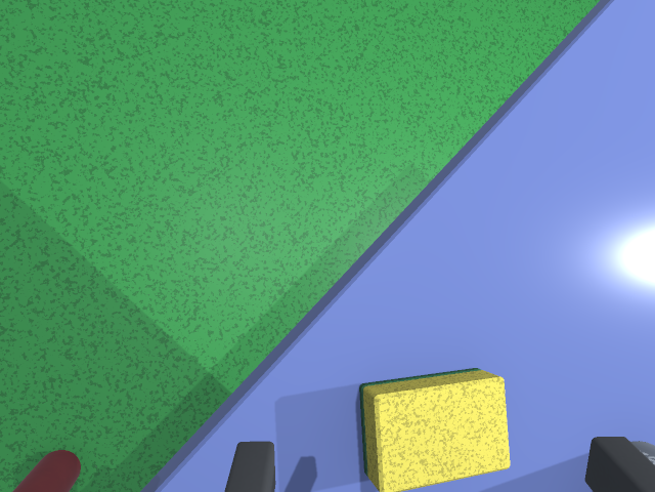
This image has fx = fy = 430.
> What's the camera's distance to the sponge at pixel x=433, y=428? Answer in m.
Around 0.252 m.
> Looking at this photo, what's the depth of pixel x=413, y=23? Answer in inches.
Depth: 49.9 in.
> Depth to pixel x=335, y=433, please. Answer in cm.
Its depth is about 26.5 cm.
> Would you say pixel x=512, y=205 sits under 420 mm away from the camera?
Yep.
